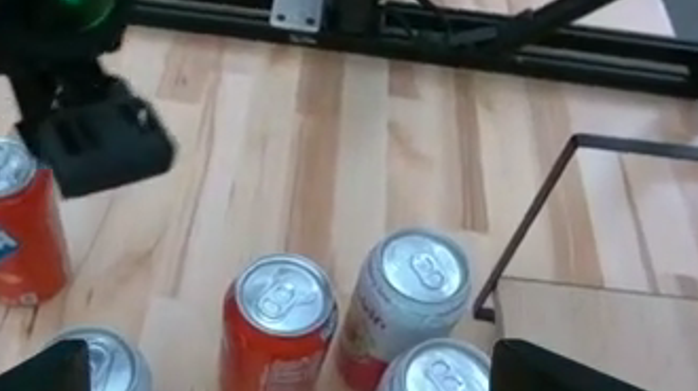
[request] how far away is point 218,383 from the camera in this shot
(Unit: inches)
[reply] That's 18.0 in.
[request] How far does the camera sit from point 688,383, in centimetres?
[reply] Point 688,383 sits about 48.1 cm away.
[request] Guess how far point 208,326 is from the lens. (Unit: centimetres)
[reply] Roughly 49.1 cm from the viewpoint.
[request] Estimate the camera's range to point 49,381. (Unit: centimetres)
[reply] That's 8.1 cm.
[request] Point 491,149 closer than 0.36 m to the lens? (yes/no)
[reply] no
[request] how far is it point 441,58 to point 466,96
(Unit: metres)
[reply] That's roughly 0.054 m.
